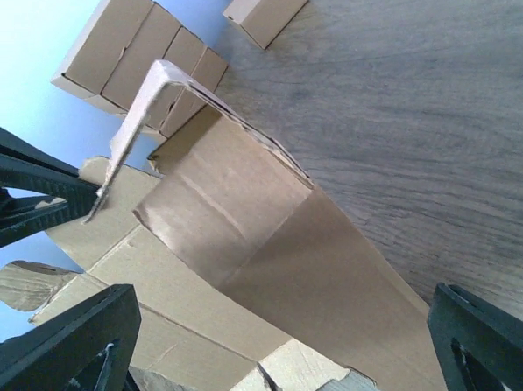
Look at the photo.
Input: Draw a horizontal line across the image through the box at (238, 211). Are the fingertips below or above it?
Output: below
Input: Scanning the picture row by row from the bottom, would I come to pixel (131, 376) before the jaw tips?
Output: yes
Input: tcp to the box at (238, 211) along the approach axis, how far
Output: 0.035 m
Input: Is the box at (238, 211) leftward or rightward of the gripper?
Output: left
